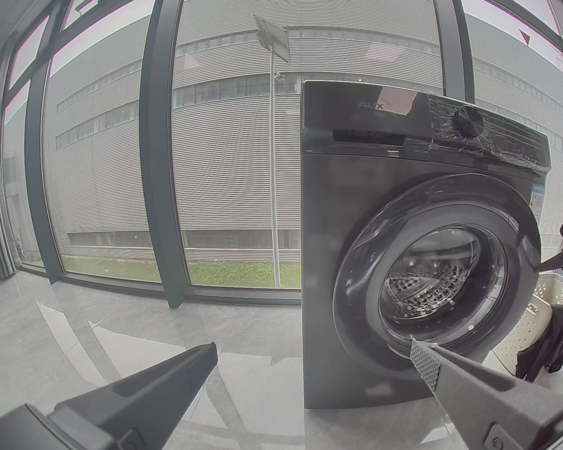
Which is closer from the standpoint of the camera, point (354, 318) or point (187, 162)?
point (354, 318)

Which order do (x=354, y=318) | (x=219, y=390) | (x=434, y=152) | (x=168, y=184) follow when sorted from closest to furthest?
(x=434, y=152) → (x=354, y=318) → (x=219, y=390) → (x=168, y=184)

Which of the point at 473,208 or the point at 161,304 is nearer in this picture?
the point at 473,208

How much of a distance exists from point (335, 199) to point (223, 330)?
0.867 meters

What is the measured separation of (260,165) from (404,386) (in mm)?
1036

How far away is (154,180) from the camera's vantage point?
936 millimetres

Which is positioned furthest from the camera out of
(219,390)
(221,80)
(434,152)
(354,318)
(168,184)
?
(168,184)

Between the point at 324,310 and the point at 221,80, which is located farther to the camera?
the point at 221,80

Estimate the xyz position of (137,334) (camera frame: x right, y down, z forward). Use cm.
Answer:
(-73.6, 52.2, 85.7)

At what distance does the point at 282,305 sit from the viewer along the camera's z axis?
108.5 centimetres

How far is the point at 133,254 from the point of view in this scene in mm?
1227

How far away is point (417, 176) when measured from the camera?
302 millimetres

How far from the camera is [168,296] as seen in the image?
107.3 cm

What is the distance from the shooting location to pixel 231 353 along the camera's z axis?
30.16 inches

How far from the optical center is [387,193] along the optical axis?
318 mm

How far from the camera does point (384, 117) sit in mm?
283

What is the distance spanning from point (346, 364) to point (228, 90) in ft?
3.876

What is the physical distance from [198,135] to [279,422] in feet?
4.023

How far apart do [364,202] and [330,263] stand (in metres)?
0.123

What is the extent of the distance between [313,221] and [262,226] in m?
0.734

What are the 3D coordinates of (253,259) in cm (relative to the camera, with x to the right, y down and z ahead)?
(-15.3, 18.5, 112.0)

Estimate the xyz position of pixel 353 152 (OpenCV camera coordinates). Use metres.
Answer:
(0.111, -0.117, 0.309)

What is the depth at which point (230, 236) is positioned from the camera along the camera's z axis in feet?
3.624
